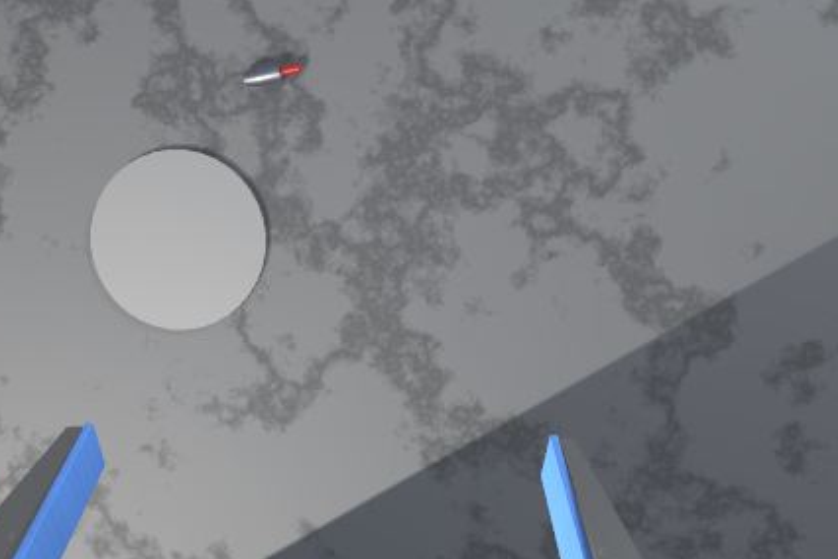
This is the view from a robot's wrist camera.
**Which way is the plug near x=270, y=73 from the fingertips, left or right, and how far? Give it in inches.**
Roughly 2.1 in left for the plug near x=270, y=73.

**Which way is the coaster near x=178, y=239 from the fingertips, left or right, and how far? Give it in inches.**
Roughly 4.2 in left for the coaster near x=178, y=239.

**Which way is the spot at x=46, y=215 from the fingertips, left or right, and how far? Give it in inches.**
Roughly 7.3 in left for the spot at x=46, y=215.

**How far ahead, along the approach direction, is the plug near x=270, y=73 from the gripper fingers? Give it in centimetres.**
Roughly 26.8 cm.

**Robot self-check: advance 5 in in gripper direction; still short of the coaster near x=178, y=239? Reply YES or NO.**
YES

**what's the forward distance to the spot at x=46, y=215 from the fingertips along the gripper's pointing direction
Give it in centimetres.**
24.8 cm or so.

